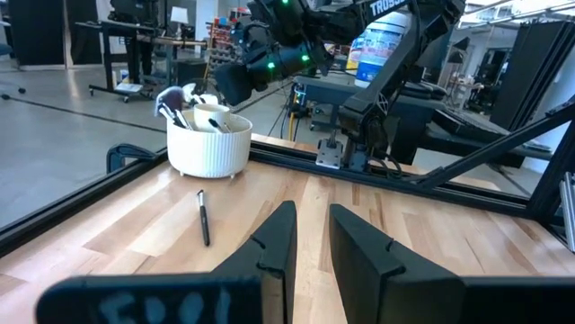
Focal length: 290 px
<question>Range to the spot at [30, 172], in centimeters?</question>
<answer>About 198.0 centimeters.</answer>
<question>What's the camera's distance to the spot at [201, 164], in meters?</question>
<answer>Looks like 0.485 meters.</answer>
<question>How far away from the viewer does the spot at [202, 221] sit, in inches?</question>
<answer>About 15.5 inches.</answer>
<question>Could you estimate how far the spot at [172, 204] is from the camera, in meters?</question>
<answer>Its depth is about 0.425 meters.</answer>
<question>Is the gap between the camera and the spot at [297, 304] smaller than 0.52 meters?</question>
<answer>yes</answer>
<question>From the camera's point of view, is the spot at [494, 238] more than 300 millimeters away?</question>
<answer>yes</answer>
